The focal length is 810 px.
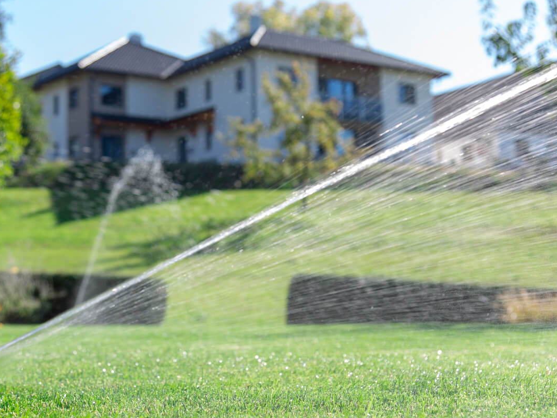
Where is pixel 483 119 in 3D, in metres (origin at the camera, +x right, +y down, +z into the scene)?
(1.63, -0.71, 6.43)

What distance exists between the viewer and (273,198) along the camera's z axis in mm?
21030

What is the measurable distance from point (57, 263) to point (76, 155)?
16.3 meters

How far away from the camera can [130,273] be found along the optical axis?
15393mm

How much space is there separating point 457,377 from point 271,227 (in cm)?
356

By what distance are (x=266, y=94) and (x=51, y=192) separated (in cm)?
1092

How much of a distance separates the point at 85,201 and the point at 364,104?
12.0 metres

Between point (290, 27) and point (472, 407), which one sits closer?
point (472, 407)

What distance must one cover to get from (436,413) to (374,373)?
1.17 metres

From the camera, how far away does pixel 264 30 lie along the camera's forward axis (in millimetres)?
31185

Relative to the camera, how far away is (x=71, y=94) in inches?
1447

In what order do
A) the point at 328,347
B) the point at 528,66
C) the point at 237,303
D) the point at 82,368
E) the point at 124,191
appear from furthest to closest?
1. the point at 124,191
2. the point at 237,303
3. the point at 528,66
4. the point at 328,347
5. the point at 82,368

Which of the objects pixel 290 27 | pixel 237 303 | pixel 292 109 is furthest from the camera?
pixel 290 27

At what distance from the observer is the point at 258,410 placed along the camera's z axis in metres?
3.34

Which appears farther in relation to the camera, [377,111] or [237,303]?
[377,111]

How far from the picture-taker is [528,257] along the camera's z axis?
12766mm

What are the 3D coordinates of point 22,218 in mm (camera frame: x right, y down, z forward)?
(-8325, 320, 26424)

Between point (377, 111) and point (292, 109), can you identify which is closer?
point (292, 109)

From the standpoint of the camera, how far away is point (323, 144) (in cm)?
2147

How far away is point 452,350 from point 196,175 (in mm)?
23362

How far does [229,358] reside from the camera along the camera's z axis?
5405 mm

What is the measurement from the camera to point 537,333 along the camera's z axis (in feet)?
23.4

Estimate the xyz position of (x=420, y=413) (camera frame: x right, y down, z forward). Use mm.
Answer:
(561, 805, 3226)
